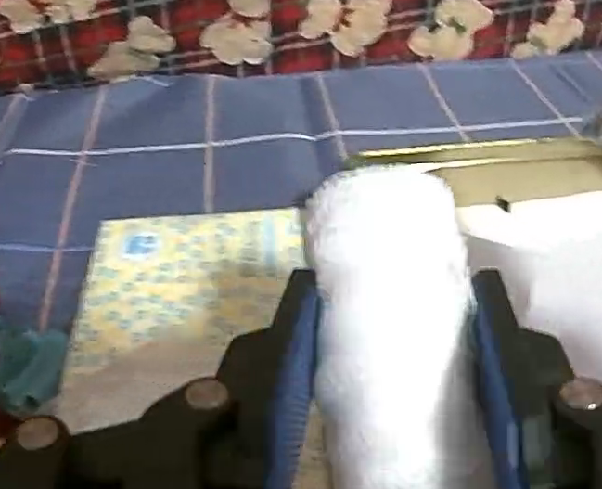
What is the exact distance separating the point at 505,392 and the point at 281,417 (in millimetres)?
35

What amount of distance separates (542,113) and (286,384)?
393mm

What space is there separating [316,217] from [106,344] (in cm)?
11.4

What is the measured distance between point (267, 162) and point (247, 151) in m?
0.018

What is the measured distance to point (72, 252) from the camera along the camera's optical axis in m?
0.310

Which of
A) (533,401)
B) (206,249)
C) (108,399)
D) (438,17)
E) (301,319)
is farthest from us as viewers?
(438,17)

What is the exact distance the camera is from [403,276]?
0.357 ft

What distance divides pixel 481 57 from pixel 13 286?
0.434 metres

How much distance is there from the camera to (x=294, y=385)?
9.5 centimetres

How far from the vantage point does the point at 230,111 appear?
1.349 feet

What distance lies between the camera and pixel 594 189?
315 mm

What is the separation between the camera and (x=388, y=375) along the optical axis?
0.099 metres

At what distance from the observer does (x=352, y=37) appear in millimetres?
458

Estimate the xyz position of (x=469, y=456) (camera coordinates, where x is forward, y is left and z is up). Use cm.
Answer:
(9.2, -2.8, -3.8)

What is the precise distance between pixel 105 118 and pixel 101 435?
363mm

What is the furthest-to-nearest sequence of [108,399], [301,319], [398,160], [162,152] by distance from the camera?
[162,152] → [398,160] → [108,399] → [301,319]

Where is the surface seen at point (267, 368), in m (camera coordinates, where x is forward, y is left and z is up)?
(0.094, 0.006, -0.021)

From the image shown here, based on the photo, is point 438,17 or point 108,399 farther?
point 438,17

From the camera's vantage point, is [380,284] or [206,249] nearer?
[380,284]

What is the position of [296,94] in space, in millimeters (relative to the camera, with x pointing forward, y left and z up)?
(431, 5, 116)

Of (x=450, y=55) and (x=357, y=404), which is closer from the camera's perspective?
(x=357, y=404)

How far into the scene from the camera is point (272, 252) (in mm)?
229

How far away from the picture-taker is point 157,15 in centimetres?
40.6
